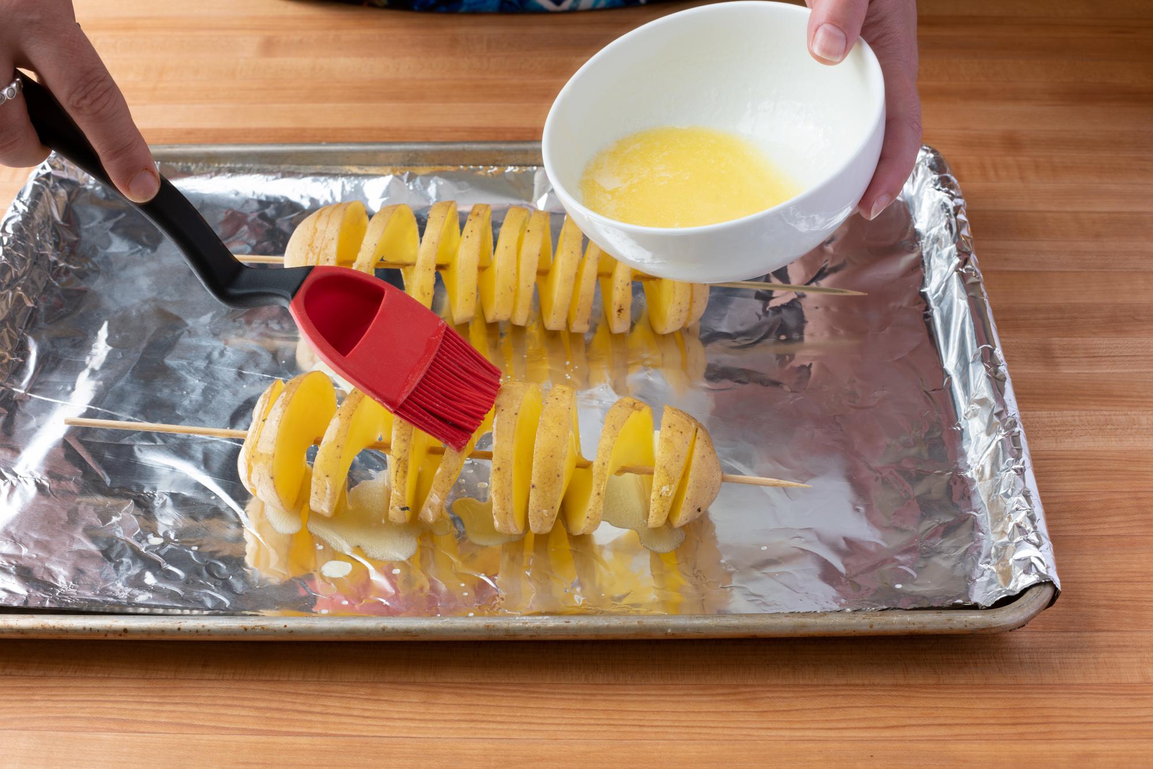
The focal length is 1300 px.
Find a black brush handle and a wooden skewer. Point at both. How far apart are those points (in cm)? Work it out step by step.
Black brush handle: at (167, 214), depth ≈ 49.8 cm
Wooden skewer: at (376, 445), depth ≈ 52.4 cm
Offset in the image plane ≈ 11.8 cm
Depth offset = 52.4 - 49.8 = 2.6 cm
Total distance = sqrt(offset in the image plane^2 + depth offset^2) = sqrt(11.8^2 + 2.6^2) = 12.1 cm
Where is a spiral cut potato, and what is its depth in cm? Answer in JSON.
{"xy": [514, 475], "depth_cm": 49.5}
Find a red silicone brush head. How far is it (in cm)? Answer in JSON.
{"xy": [396, 351], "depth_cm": 49.0}
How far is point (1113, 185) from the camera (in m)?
0.638
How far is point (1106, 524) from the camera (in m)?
0.514
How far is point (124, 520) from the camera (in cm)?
52.5
